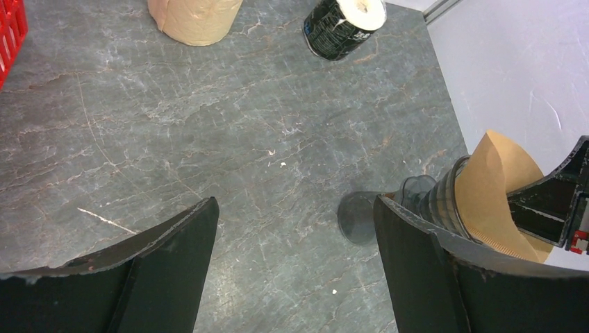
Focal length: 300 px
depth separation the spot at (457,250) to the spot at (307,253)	0.35m
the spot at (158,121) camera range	0.38m
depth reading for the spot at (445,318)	0.08m
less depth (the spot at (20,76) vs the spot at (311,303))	the spot at (20,76)
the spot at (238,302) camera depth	0.37m
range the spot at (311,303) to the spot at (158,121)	0.32m
